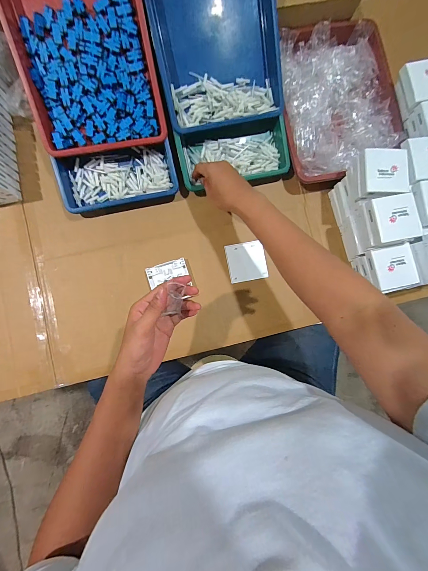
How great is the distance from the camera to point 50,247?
568mm

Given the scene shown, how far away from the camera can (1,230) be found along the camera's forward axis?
56.2 centimetres

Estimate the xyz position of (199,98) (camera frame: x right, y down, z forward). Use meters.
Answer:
(-0.030, -0.385, 0.538)

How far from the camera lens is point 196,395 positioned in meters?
0.372

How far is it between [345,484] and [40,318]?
594 mm

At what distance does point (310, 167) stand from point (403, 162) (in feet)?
0.595

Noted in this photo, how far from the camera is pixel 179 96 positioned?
1.749 feet

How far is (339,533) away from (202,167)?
52.3cm

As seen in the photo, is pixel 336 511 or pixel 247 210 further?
pixel 247 210

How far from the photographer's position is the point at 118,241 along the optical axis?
57.3 cm

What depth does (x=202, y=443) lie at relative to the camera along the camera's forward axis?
268 millimetres

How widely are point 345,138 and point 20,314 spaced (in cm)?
81.8

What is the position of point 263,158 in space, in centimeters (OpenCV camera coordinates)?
(11.2, -28.7, 59.1)

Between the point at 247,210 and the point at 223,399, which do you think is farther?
the point at 247,210

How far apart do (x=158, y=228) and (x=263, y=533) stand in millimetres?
518

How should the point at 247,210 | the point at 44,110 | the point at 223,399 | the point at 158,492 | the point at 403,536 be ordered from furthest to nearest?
the point at 44,110 → the point at 247,210 → the point at 223,399 → the point at 158,492 → the point at 403,536

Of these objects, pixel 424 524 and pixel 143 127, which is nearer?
pixel 424 524

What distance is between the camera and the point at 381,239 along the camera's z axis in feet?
1.618

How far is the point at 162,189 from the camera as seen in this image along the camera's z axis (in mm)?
568

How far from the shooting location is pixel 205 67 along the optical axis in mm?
529

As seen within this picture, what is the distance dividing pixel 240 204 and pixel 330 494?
396 mm

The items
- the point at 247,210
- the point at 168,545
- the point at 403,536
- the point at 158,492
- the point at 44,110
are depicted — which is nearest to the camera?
the point at 403,536

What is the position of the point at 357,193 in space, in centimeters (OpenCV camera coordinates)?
(29.3, -18.8, 53.4)
